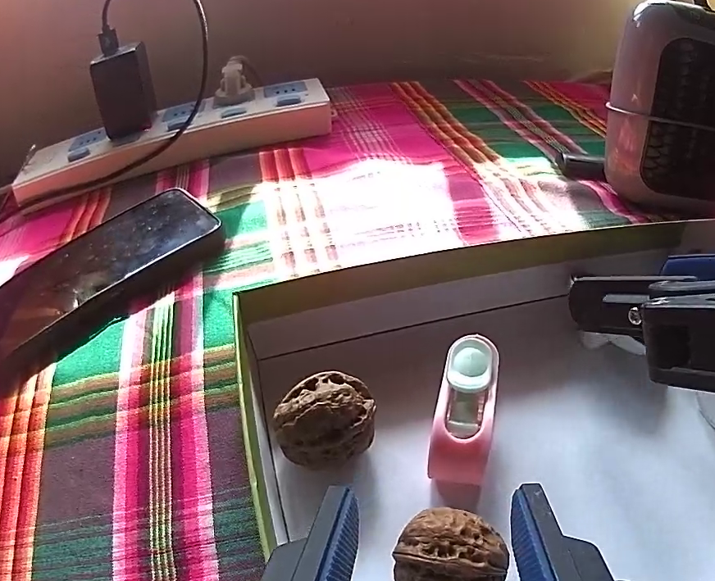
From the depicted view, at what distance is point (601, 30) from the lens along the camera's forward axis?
49.5cm

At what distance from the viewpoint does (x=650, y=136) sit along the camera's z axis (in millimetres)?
242

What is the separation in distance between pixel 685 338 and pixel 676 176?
21.2cm

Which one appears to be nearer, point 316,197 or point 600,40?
point 316,197

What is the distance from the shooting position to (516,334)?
196mm

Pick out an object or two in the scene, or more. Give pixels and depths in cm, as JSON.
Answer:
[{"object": "shallow white box", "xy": [596, 461], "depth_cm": 14.9}, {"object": "phone", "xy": [88, 282], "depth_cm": 23.2}, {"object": "small heater", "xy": [694, 113], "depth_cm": 22.6}, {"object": "pink holder", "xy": [465, 408], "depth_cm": 14.7}, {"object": "power strip", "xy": [170, 139], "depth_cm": 33.7}, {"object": "walnut", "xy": [449, 556], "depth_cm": 10.8}]

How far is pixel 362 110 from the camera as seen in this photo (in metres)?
0.41

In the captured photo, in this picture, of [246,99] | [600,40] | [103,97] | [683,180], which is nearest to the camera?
[683,180]

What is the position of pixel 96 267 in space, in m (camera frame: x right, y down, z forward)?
(-0.137, -0.017, 0.241)

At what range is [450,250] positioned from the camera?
0.604 ft

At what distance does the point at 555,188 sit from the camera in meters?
0.29

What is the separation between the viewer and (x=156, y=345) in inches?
8.22

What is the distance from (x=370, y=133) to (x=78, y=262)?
0.22 m

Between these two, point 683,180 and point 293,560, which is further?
point 683,180

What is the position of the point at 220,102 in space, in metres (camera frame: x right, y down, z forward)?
(-0.110, -0.149, 0.370)

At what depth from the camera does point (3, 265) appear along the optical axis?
11.07 inches

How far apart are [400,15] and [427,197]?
0.30 m

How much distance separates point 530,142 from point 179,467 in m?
0.32
